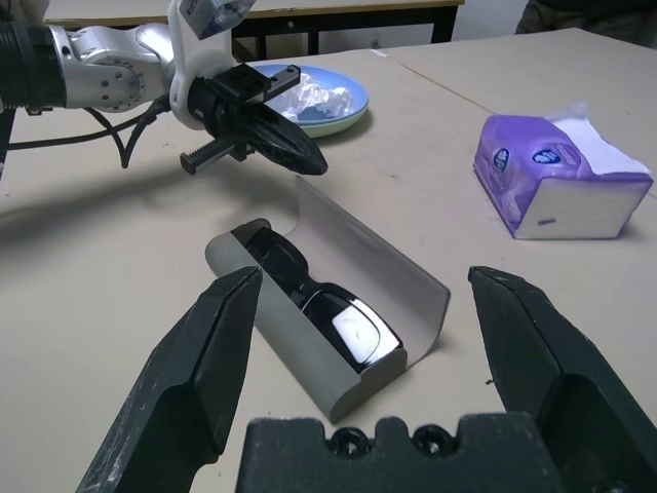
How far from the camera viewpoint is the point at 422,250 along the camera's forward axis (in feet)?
1.080

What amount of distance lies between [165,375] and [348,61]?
2.426ft

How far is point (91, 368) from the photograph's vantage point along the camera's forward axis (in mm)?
229

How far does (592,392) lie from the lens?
72 mm

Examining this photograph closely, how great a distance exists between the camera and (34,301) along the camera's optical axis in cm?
26.4

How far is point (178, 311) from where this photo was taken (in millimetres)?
265

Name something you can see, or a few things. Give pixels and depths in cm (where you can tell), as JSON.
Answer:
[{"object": "light blue round plate", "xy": [352, 84]}, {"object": "pale green round plate", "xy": [334, 127], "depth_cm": 46.3}]

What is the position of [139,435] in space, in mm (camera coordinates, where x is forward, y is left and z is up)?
(66, 30, -31)

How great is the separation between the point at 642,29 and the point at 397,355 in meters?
1.289

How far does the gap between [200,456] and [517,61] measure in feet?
2.924

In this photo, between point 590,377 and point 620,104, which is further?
point 620,104

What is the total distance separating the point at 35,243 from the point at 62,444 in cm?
17.4

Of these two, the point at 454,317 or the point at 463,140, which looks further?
the point at 463,140

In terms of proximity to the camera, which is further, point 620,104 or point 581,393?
point 620,104

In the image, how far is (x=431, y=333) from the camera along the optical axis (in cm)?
26.1

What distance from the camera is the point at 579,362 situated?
3.04 inches

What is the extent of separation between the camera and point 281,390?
225mm

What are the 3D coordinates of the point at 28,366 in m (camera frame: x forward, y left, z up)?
(0.227, 0.166, -0.069)
